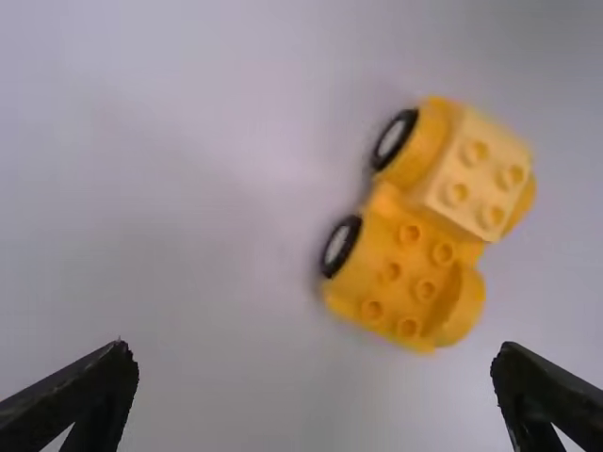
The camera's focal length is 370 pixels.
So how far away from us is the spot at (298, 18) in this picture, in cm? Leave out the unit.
15.0
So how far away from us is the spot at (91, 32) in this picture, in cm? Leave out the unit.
13.4
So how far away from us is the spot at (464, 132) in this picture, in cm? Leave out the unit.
12.4
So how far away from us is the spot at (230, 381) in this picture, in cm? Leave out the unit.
14.6
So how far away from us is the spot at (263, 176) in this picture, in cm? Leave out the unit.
14.8
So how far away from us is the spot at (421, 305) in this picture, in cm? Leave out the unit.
13.8
